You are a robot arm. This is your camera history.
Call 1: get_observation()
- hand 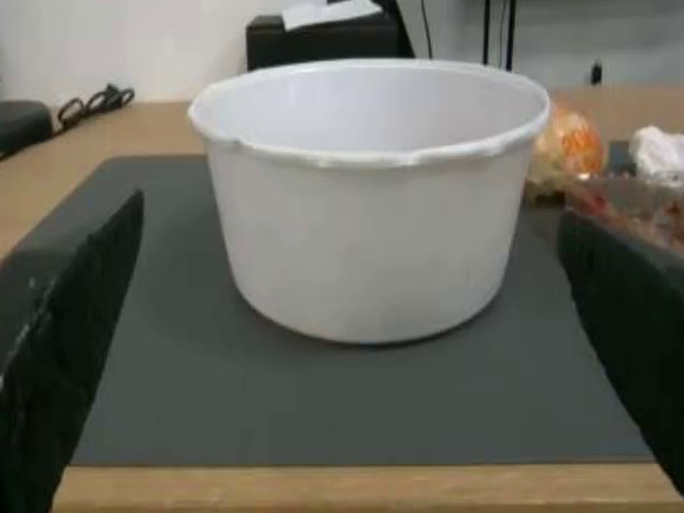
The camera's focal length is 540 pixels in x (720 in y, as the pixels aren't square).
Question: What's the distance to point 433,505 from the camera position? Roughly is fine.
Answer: about 243 millimeters

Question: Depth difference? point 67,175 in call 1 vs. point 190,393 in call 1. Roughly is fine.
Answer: about 263 millimeters

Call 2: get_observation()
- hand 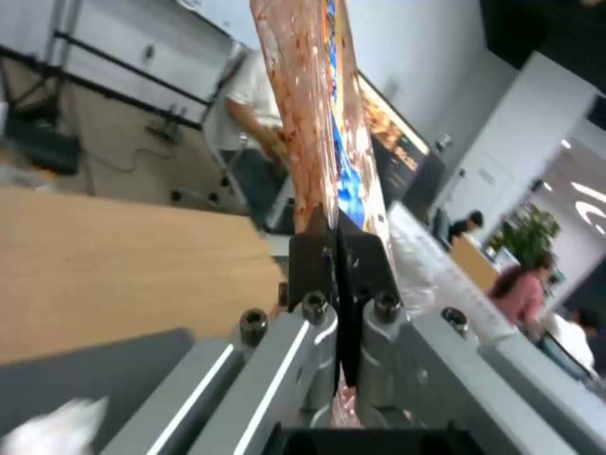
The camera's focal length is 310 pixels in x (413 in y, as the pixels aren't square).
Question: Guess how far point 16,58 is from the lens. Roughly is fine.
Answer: about 2100 millimeters

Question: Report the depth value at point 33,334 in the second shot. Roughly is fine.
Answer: about 367 millimeters

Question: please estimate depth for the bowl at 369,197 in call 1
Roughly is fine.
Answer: about 261 millimeters

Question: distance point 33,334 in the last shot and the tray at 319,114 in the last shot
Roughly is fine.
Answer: about 429 millimeters

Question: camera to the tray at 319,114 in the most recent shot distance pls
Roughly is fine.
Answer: about 131 millimeters

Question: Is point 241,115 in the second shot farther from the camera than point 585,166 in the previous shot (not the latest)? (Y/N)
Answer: Y

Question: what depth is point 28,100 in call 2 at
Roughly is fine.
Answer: about 1852 millimeters

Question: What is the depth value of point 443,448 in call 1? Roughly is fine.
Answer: about 258 millimeters

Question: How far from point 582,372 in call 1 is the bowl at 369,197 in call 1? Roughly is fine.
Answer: about 135 millimeters

